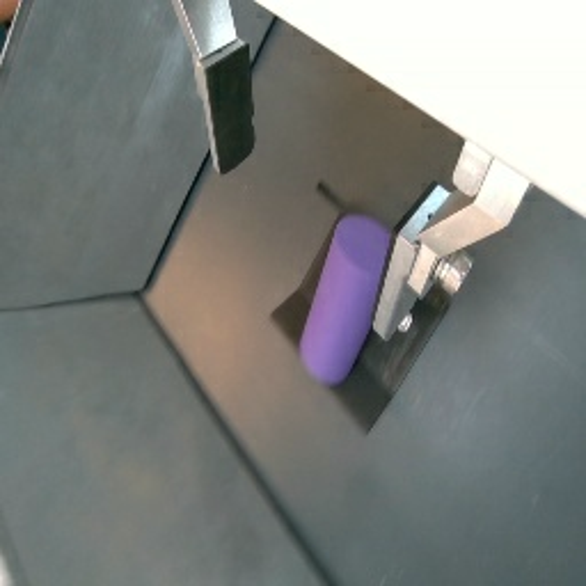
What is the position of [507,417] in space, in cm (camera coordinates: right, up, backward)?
(17.9, -7.6, -28.7)

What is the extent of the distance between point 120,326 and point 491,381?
1.327 feet

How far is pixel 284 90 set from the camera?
1.270 feet

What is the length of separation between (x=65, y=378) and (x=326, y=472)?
301 millimetres

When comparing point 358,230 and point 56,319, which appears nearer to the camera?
point 358,230

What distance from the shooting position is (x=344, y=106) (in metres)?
0.357

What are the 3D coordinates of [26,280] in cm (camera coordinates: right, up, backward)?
(-31.9, 1.2, -43.4)

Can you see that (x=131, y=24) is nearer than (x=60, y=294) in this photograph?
Yes

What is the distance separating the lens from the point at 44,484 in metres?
0.351

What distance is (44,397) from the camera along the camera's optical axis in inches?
15.39

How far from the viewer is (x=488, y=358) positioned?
294 millimetres

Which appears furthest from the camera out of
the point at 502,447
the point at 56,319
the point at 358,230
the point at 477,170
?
the point at 56,319

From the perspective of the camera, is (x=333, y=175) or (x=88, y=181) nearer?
(x=333, y=175)

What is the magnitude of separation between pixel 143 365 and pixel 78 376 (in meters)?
0.070

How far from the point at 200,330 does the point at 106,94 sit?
0.219m

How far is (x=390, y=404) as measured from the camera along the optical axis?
32.6 cm

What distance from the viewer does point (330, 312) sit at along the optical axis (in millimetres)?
269

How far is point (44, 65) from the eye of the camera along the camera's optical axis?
0.367 m

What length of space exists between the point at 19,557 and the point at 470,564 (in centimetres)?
39.6

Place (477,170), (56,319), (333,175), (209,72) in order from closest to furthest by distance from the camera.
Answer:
(477,170) < (209,72) < (333,175) < (56,319)

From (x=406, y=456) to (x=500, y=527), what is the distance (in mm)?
80

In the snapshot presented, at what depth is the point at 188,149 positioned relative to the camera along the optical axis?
41.4 centimetres

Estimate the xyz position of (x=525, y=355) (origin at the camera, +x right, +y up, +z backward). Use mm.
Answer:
(191, -38, -283)
